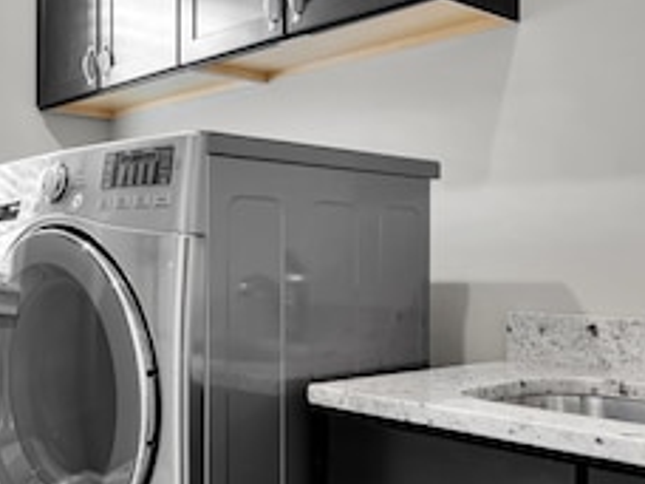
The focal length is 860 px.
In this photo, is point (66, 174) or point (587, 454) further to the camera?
point (66, 174)

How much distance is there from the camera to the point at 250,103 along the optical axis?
2.65m

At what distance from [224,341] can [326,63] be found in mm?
1241

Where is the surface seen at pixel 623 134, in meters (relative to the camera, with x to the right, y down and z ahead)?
(0.60, -0.22, 1.96)

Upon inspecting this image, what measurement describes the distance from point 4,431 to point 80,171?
0.58 metres

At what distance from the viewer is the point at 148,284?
141cm

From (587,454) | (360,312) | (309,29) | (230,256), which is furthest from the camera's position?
(309,29)

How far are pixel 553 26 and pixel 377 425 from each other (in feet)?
3.45

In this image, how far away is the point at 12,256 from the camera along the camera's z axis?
168 cm

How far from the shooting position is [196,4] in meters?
2.28

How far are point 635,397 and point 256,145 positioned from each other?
0.89 metres

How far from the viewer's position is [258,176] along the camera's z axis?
1.50 m

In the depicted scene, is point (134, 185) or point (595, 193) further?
point (595, 193)

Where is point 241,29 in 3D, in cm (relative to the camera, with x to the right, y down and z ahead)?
(-21, -53, 218)

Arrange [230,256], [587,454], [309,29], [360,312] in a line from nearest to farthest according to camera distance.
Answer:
[587,454], [230,256], [360,312], [309,29]

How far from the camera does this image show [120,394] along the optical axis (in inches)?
57.0

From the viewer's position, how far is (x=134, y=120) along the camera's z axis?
9.96 feet

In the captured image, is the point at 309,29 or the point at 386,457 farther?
the point at 309,29

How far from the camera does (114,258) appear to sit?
1470 millimetres

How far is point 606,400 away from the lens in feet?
5.93

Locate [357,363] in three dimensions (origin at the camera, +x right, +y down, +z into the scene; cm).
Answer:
(6, 24, 172)

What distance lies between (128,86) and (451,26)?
3.11 feet

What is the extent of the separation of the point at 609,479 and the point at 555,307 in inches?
33.5
